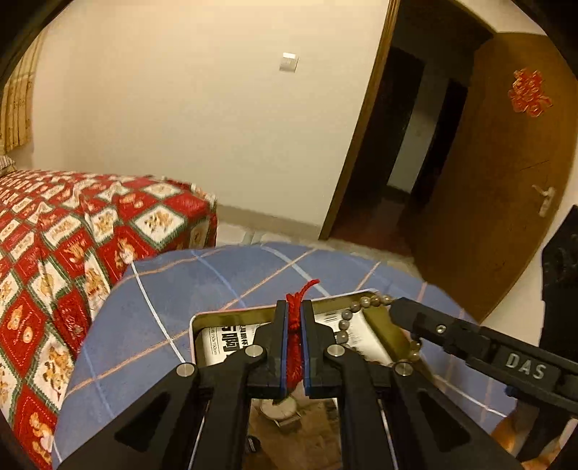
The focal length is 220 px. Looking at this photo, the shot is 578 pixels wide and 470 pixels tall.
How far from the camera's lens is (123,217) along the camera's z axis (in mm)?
298

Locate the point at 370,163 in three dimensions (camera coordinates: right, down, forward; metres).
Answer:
(1.067, -1.156, 2.720)

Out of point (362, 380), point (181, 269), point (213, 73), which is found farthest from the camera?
point (213, 73)

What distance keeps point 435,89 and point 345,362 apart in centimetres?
348.6

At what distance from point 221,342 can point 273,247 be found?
17.3 centimetres

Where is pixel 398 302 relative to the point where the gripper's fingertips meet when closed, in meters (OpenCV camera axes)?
(0.069, -0.001, -0.003)

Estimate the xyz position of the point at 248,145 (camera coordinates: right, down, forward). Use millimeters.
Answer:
(-246, -591, 1163)

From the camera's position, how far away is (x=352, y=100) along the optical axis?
0.984 metres

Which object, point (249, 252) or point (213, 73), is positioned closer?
point (249, 252)

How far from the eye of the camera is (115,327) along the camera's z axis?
160 millimetres

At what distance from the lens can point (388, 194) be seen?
2.952m

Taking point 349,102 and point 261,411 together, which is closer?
point 261,411

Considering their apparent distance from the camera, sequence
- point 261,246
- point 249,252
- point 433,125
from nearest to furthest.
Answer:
point 249,252, point 261,246, point 433,125

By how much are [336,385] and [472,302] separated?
133.2 centimetres

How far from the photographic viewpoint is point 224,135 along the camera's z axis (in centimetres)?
112.0

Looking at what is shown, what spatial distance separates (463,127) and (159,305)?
6.143ft

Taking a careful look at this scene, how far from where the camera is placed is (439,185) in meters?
1.392

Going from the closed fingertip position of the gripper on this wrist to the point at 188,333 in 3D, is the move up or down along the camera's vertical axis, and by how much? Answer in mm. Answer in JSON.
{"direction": "down", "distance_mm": 48}

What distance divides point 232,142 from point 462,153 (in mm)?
1537

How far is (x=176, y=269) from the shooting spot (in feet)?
0.806

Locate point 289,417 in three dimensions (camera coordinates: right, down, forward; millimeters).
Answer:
(-1, 133, 140)

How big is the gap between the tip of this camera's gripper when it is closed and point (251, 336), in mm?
98

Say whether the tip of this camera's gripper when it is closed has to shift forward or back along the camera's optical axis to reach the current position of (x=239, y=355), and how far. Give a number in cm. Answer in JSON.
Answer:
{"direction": "back", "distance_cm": 5.4}

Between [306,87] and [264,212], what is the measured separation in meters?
0.814

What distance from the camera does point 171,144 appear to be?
1.132 meters

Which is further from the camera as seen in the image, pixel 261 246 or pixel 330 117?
pixel 330 117

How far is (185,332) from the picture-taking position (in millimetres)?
192
